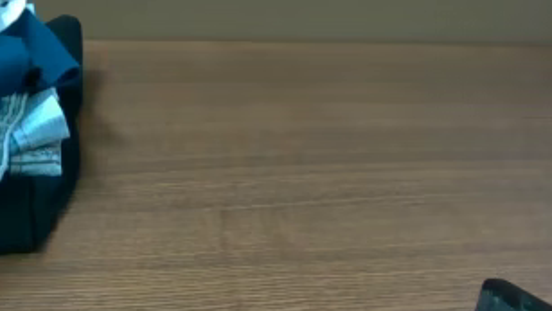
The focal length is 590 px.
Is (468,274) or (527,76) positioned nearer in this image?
(468,274)

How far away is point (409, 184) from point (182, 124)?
0.181 m

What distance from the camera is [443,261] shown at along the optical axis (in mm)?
388

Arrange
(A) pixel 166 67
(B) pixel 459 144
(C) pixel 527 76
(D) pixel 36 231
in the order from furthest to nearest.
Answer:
(C) pixel 527 76, (A) pixel 166 67, (B) pixel 459 144, (D) pixel 36 231

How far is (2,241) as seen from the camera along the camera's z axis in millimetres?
320

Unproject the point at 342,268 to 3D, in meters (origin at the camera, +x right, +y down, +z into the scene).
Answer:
(0.038, 0.067, 0.368)

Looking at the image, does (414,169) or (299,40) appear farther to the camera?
(299,40)

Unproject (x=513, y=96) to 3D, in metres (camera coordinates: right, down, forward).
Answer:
(0.231, -0.060, 0.608)

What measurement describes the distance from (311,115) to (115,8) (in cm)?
23.3

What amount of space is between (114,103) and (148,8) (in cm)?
14.5

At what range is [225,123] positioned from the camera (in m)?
0.487

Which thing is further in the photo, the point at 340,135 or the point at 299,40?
the point at 299,40

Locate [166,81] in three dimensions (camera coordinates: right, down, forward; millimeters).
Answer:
(-103, -69, 533)

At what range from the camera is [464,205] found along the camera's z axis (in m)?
0.441

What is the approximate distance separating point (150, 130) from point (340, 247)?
179 millimetres

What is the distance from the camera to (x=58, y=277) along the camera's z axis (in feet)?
1.061

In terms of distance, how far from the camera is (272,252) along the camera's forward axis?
370mm

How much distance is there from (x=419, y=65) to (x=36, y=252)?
45.1 cm

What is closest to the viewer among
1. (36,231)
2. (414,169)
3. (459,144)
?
(36,231)

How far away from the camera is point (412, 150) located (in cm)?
49.5

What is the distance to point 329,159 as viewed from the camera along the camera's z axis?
18.37 inches

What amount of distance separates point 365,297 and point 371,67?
0.323 m

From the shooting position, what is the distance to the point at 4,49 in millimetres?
343
